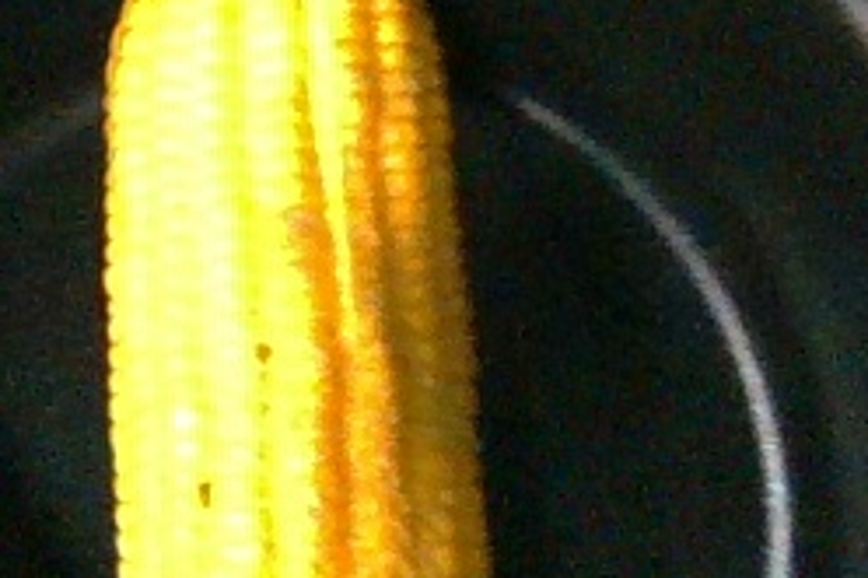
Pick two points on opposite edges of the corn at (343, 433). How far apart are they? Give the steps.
True size ≈ 4.7 cm
Edge pixels: (112, 448), (472, 426)
Size in pixels = √((472 - 112)² + (448 - 426)²) = 361 px
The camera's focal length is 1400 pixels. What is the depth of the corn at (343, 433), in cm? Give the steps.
Distance = focal length · true size / size in pixels = 1400 · 4.7 / 361 = 18.2 cm
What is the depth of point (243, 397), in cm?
17.4
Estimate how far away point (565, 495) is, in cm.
20.6
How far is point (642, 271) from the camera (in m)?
0.219
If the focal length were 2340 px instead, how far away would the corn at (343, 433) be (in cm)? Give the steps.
Distance = focal length · true size / size in pixels = 2340 · 4.7 / 361 = 30.5 cm
